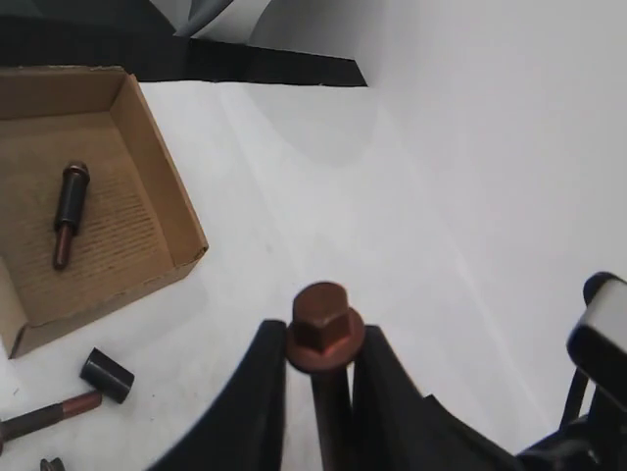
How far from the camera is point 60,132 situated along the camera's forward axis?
37.8 cm

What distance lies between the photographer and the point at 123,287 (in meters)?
0.346

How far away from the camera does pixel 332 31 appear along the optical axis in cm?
77.1

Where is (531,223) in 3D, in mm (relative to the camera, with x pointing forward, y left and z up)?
(603, -269, -10)

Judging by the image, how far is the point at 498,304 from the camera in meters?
0.626

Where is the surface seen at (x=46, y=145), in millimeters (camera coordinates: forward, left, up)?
(366, 200, 52)

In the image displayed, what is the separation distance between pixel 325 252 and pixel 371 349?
38.7cm

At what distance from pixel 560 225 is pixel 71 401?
0.535m

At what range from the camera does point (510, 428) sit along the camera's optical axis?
526 millimetres

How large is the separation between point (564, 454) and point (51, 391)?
0.272 metres

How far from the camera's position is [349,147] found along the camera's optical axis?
2.019 ft

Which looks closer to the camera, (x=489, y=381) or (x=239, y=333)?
(x=239, y=333)

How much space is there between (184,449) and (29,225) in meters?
0.311

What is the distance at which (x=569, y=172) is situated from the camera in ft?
1.878

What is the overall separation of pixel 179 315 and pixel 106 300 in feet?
0.231

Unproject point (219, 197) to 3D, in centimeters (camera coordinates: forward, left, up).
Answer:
(44.4, 8.7, 1.6)

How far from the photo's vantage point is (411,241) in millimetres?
589

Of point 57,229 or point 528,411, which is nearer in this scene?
point 57,229

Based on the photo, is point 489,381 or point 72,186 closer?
point 72,186

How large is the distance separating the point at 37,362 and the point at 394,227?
1.307 feet

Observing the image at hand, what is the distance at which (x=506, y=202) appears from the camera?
621mm
